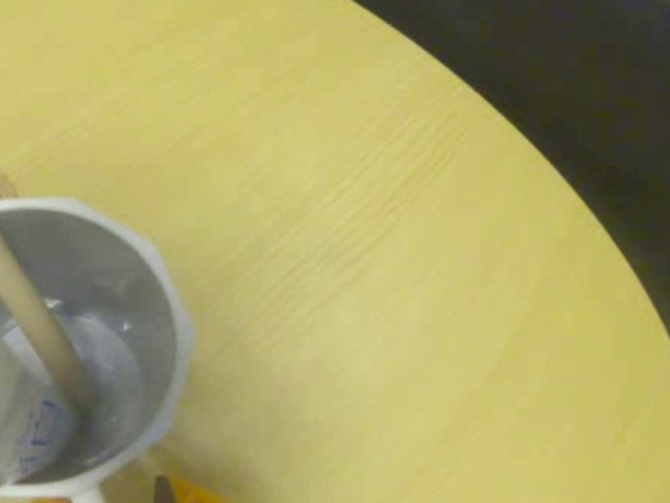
point column 160, row 246 distance from lens (m): 0.230
straight-line distance point column 2, row 154 to point column 338, row 216 (m): 0.193
camera depth of point column 2, row 154 (m): 0.210
